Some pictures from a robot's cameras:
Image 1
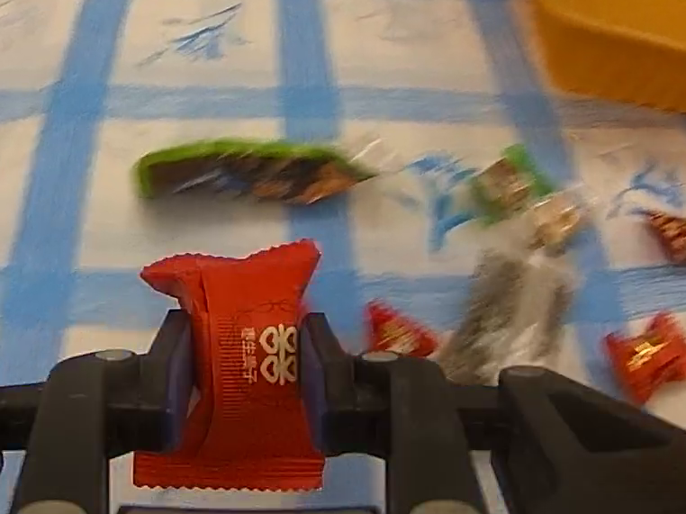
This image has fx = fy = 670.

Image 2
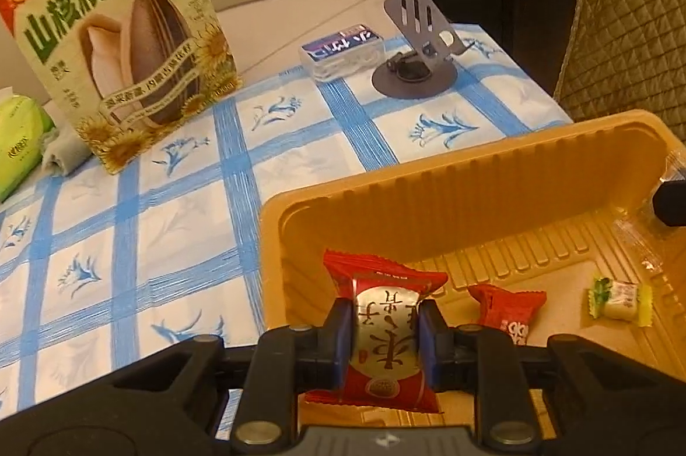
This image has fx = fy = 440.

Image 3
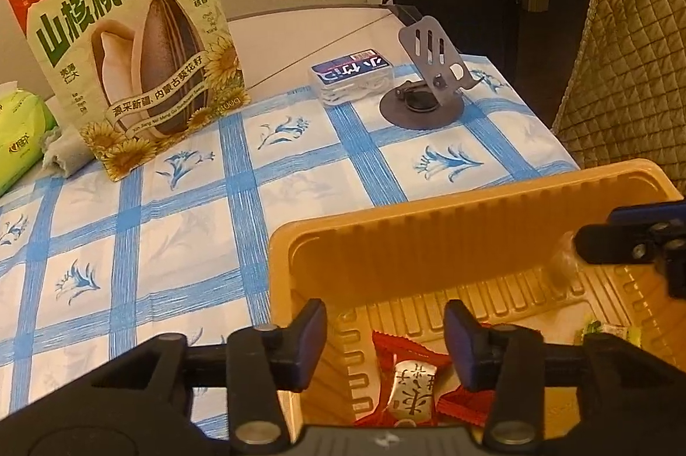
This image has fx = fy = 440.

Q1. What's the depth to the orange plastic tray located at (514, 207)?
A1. In camera coordinates, the orange plastic tray located at (514, 207) has a depth of 27.0 cm.

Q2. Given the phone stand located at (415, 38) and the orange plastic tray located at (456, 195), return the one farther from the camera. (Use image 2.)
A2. Ranking the phone stand located at (415, 38) and the orange plastic tray located at (456, 195) by depth, the farther comes out as the phone stand.

